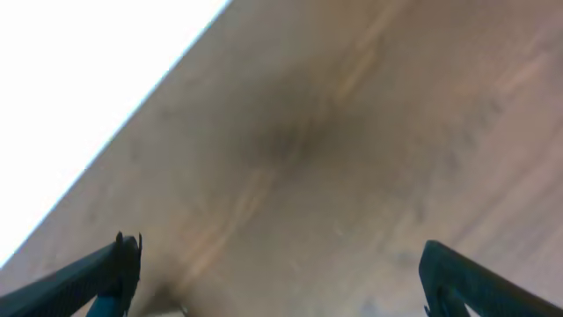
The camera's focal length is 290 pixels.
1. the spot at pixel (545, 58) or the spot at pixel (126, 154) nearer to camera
the spot at pixel (545, 58)
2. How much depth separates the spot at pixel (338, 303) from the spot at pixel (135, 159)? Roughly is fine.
roughly 20 centimetres
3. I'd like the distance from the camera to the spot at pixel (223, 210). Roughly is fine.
roughly 42 centimetres
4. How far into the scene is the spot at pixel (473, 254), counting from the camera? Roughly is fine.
roughly 30 centimetres
